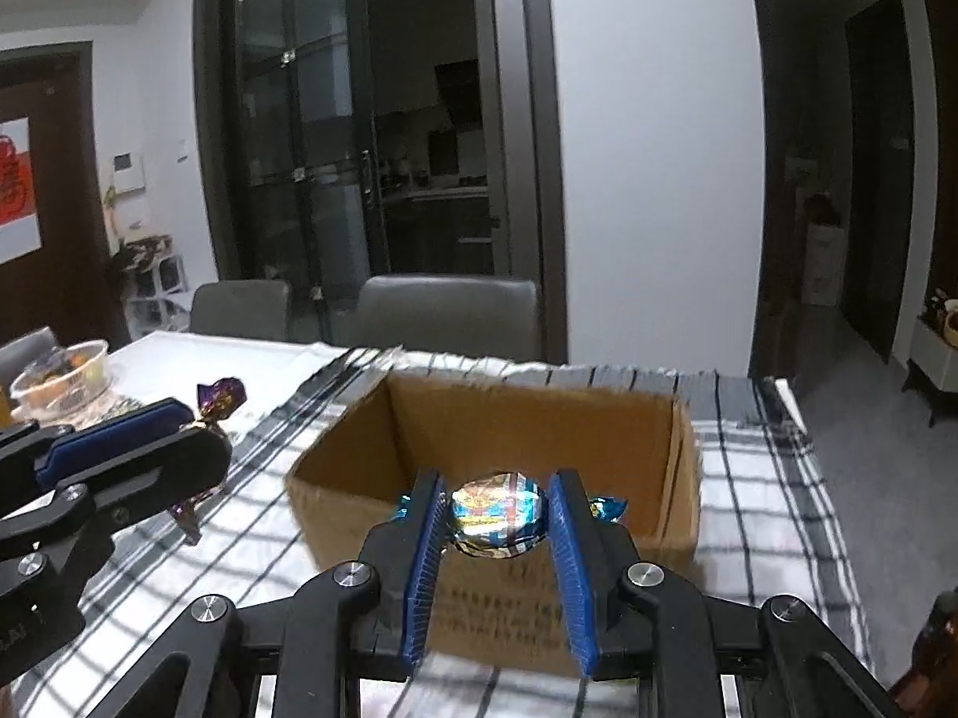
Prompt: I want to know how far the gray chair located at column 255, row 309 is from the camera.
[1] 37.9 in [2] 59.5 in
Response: 1

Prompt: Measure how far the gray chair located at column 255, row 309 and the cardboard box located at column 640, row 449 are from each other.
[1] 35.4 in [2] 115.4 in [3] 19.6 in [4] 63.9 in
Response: 1

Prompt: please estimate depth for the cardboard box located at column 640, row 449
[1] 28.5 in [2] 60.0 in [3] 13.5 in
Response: 3

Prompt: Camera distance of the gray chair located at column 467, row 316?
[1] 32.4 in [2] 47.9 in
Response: 1

